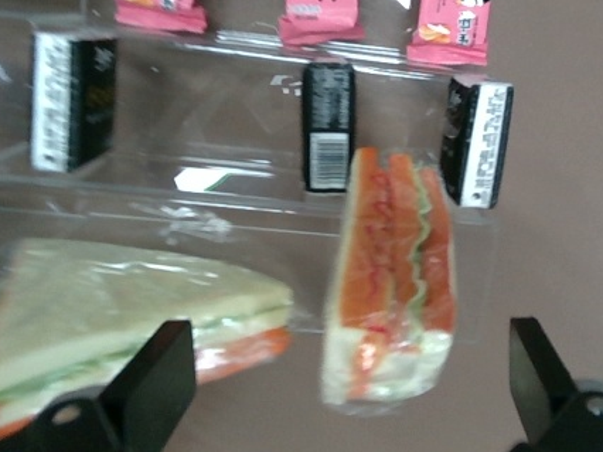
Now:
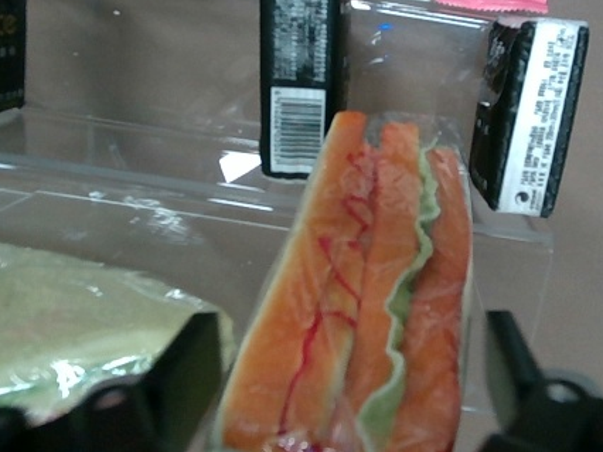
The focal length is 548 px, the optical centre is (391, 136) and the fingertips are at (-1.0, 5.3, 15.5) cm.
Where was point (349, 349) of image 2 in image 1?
[393, 281]
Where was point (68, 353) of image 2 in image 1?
[206, 309]
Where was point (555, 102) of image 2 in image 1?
[494, 134]
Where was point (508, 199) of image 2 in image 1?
[467, 198]
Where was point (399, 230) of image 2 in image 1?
[409, 219]
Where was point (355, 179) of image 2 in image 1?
[379, 190]
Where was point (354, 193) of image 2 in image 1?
[379, 199]
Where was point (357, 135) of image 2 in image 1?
[374, 163]
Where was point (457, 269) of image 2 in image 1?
[444, 238]
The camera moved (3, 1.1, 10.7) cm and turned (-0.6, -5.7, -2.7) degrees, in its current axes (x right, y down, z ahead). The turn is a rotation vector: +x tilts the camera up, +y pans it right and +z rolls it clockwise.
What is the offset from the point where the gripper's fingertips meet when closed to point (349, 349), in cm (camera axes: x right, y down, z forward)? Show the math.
Match in image 1: (393, 281)
Lens distortion: small
Without the rotation = (393, 281) rotated by (0.6, 5.7, 2.7) degrees = (441, 277)
Parallax in x = 441 − 349 = 92 px
Pixels from centre = 441 − 391 = 50 px
Depth = (focal length × move right − pixels from centre × move ahead) ÷ parallax = (548 × 3 − 50 × 10.7) ÷ 92 = (1644 − 535) ÷ 92 = 1109 ÷ 92 = 12.1 cm
Right of the camera = (x − centre x) × depth ÷ focal length = (349 − 391) × 12.1 ÷ 548 = -0.9 cm
Down from the camera = (y − centre y) × depth ÷ focal length = (349 − 136) × 12.1 ÷ 548 = 4.7 cm
Offset = (right, down, depth) − fingertips = (-0.9, 4.7, 12.1) − (-1.0, 5.3, 15.5) = (0.1, -0.6, -3.4) cm
Would the fingertips close on that exact spot? maybe
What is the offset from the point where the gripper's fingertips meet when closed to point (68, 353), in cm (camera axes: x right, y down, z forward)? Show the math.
Match in image 1: (206, 309)
Lens distortion: small
Without the rotation = (206, 309) rotated by (0.6, 5.7, 2.7) degrees = (258, 291)
Parallax in x = 258 − 68 = 190 px
Pixels from centre = 258 − 391 = -133 px
Depth = (focal length × move right − pixels from centre × move ahead) ÷ parallax = (548 × 3 − (-133) × 10.7) ÷ 190 = (1644 − (-1423.1)) ÷ 190 = 3067.1 ÷ 190 = 16.1 cm
Right of the camera ≈ -9.6 cm
Down from the camera ≈ 6.5 cm
Offset = (right, down, depth) − fingertips = (-9.6, 6.5, 16.1) − (-1.0, 5.3, 15.5) = (-8.6, 1.2, 0.6) cm
Would the fingertips close on that exact spot? no
